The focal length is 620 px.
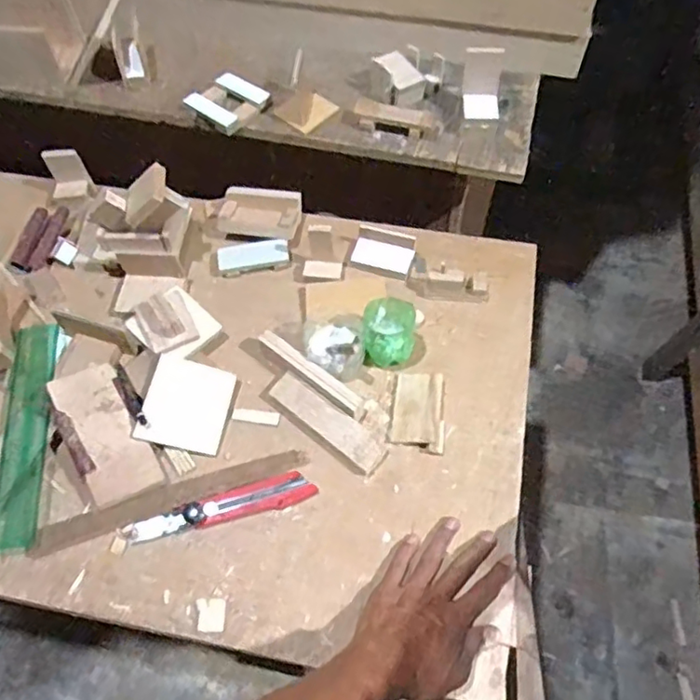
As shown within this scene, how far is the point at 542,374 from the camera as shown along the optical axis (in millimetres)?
1536

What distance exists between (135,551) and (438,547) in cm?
29.5

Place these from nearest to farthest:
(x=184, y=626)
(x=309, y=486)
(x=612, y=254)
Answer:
(x=184, y=626) → (x=309, y=486) → (x=612, y=254)

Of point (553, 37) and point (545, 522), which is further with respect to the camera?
point (545, 522)

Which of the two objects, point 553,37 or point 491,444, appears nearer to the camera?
point 491,444

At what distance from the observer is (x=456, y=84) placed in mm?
929

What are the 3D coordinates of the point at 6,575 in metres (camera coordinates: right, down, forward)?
(-0.327, 0.215, 0.588)

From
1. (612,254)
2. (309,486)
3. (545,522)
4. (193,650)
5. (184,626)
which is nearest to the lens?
(184,626)

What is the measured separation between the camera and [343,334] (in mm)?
705

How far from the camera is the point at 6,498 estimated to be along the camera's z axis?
2.030 feet

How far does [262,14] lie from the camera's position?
37.73 inches

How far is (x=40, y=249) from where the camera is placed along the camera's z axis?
0.765 meters

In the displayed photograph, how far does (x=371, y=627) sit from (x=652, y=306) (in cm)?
140.5

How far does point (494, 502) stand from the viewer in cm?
62.3

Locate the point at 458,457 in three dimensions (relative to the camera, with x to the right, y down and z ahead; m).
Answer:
(0.113, 0.112, 0.643)

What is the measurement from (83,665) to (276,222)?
3.361 ft

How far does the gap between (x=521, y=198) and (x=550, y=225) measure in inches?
4.30

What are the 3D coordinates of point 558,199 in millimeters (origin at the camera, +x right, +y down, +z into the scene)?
(549, -395, 1624)

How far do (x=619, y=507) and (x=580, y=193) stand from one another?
0.802m

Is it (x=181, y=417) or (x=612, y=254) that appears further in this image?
(x=612, y=254)

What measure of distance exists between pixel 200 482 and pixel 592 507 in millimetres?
1051

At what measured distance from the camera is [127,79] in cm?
90.8

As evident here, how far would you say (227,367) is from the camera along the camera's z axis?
699mm
